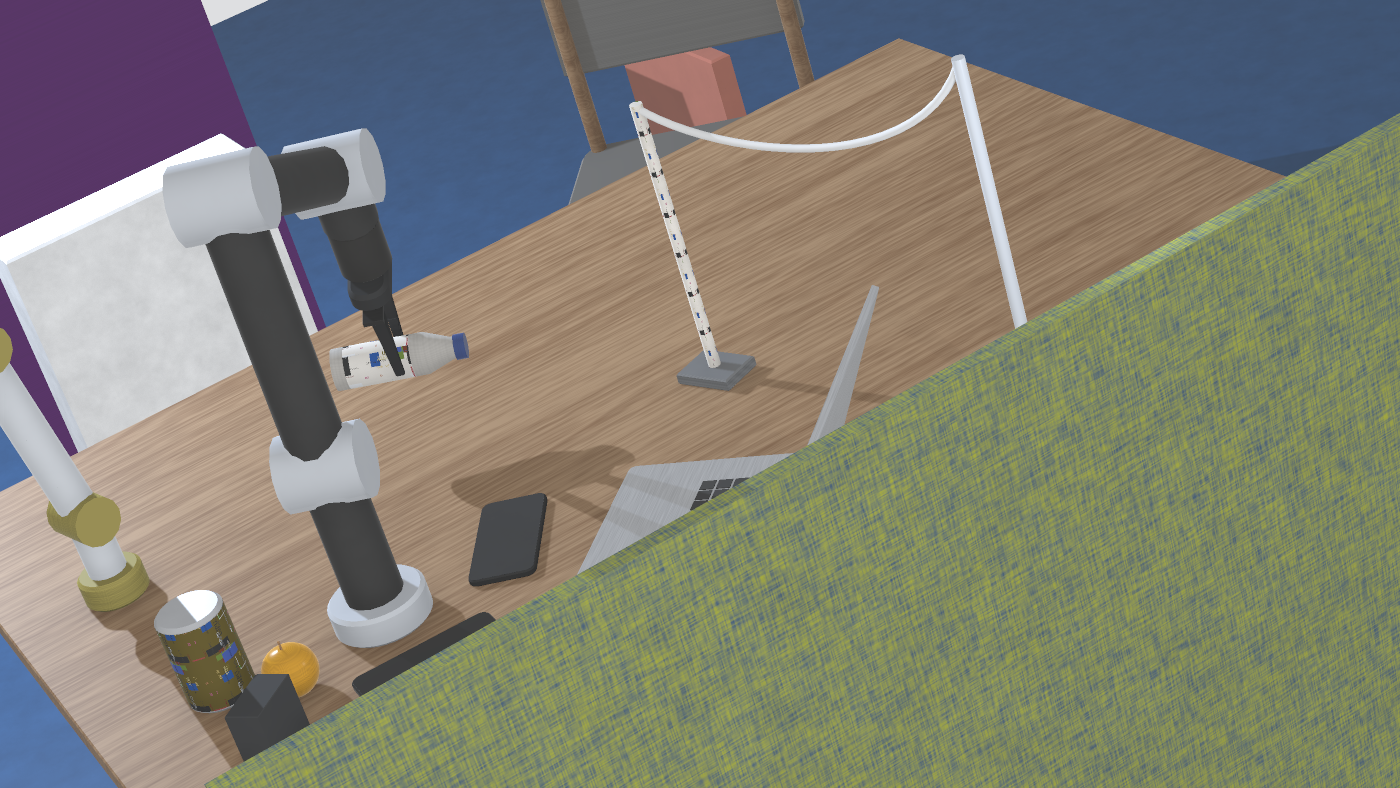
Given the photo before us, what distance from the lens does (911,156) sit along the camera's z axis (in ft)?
11.40

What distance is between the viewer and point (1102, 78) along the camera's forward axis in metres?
5.43

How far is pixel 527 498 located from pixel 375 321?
0.26 m

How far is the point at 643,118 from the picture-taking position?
2.94 meters

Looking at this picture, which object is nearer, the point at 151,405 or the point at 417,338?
the point at 417,338

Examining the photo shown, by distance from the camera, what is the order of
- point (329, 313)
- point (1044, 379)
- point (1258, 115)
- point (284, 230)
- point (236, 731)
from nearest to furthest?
point (1044, 379) → point (236, 731) → point (284, 230) → point (1258, 115) → point (329, 313)

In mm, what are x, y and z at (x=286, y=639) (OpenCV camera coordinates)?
(-442, 262, 2865)

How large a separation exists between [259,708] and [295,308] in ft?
1.30

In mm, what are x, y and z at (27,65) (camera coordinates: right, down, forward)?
(-1102, -538, 4395)

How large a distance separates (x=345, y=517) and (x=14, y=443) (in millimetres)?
420

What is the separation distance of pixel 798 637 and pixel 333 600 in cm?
72.4

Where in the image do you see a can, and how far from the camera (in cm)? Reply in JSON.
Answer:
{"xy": [204, 650], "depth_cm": 273.7}

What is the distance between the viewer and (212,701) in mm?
2766

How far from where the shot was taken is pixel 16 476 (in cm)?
518.9

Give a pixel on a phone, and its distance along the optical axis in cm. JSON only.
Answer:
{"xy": [508, 540], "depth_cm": 290.2}

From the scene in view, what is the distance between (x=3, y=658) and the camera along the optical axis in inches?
181.27

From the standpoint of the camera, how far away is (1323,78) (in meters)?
5.17

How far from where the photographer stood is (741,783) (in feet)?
7.57
